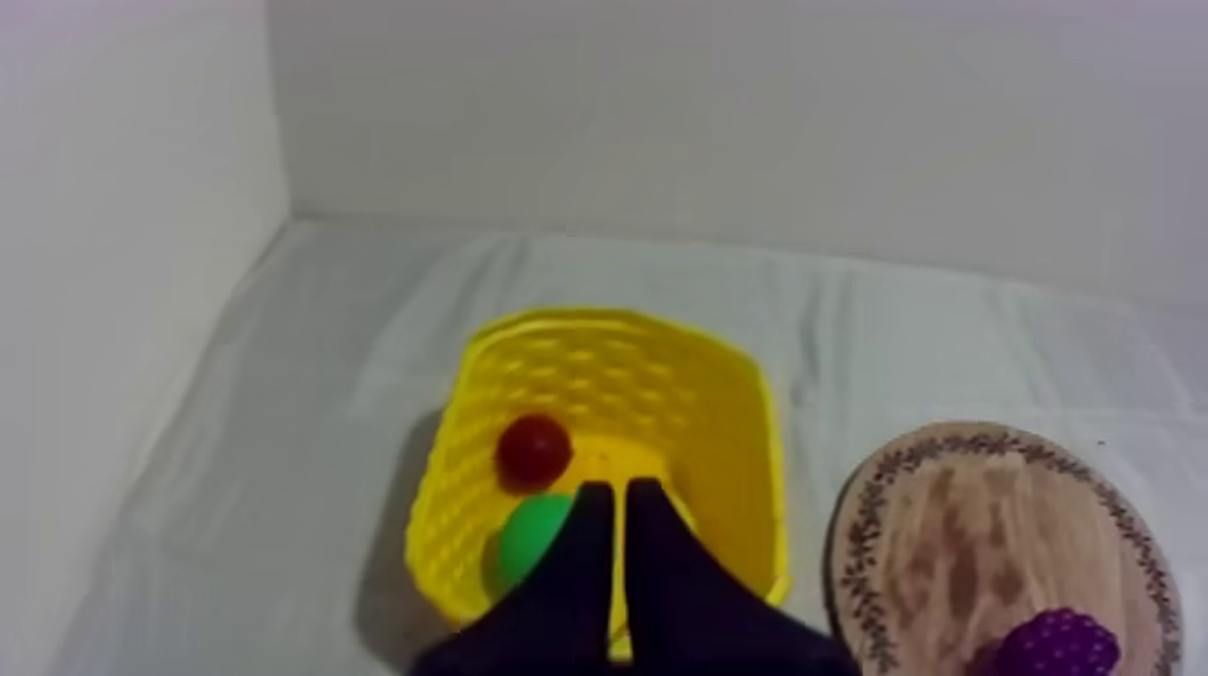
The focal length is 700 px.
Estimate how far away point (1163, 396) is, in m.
0.564
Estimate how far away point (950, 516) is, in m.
0.463
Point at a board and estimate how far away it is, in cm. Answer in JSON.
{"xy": [987, 536], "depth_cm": 45.0}
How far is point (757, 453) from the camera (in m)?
0.392
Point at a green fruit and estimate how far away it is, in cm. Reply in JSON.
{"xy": [538, 516], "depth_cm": 39.0}
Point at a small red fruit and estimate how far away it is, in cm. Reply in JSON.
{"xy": [534, 439], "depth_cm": 44.3}
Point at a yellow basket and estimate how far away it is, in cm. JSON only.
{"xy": [651, 391], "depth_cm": 47.9}
